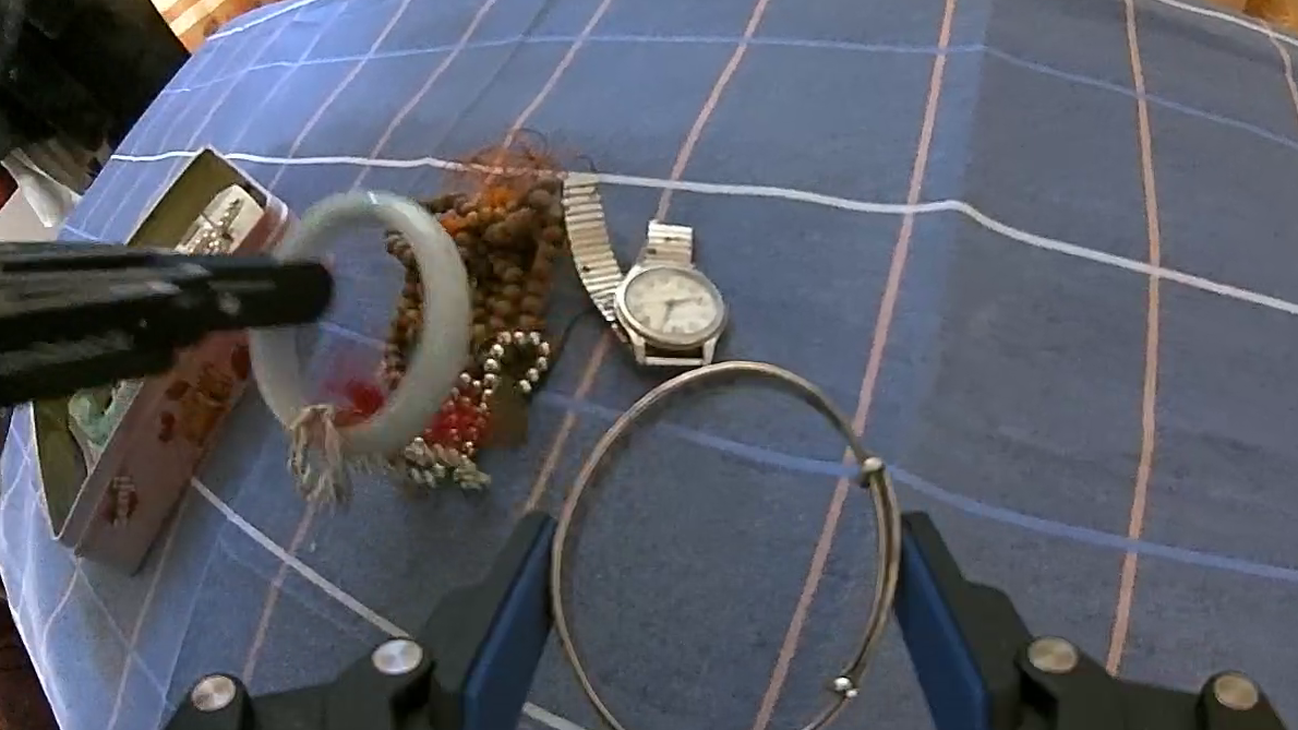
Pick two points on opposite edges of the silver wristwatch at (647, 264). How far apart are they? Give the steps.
Real span ≈ 3.9 cm
Opposite edges: (588, 292), (692, 244)
Span in pixels = √((692 − 588)² + (292 − 244)²) = 115 px
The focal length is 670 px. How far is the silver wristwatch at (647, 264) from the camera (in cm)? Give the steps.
Distance = focal length × real span ÷ span in pixels = 670 × 3.9 ÷ 115 = 22.7 cm
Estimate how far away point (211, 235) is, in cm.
31.1
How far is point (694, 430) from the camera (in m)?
0.196
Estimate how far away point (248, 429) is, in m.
0.238
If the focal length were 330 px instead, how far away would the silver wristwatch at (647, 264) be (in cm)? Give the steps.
Distance = focal length × real span ÷ span in pixels = 330 × 3.9 ÷ 115 = 11.2 cm
